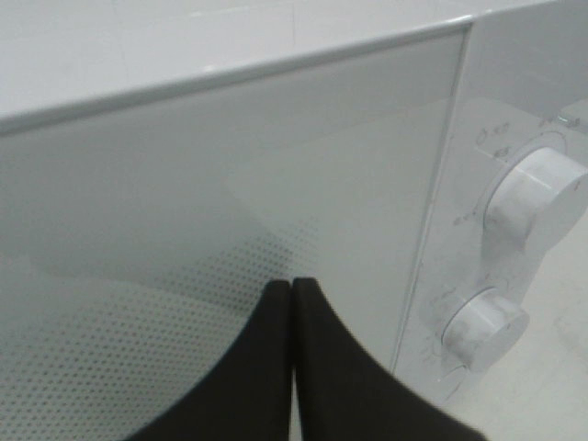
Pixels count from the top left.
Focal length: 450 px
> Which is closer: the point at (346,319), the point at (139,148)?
The point at (139,148).
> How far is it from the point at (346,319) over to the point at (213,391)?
0.096 m.
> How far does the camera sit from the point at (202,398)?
0.069 m.
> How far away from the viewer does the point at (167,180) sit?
0.095 m.
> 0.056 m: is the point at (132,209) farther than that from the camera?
Yes.
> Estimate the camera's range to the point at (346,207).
0.129 m.
